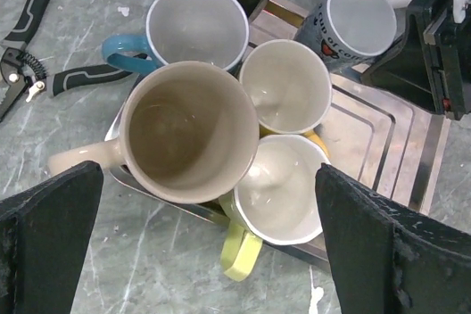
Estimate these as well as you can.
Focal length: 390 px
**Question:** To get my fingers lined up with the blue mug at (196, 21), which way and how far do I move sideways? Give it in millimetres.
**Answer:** About 19 mm to the left.

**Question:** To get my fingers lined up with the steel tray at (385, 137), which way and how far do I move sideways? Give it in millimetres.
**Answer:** About 193 mm to the right.

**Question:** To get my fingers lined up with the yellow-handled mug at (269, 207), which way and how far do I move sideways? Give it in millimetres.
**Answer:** About 41 mm to the right.

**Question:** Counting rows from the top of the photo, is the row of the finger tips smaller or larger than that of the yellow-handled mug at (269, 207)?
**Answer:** The row number is smaller for the finger tips.

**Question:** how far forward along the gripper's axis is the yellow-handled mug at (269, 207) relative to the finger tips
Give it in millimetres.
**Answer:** Something like 55 mm.

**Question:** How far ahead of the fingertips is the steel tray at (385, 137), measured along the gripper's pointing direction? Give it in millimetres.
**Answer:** Roughly 190 mm.

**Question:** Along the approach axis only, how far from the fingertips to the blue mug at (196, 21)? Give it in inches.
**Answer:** That'd be 8 in.

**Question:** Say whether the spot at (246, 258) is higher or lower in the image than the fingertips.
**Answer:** In the image, the spot at (246, 258) appears lower than the fingertips.

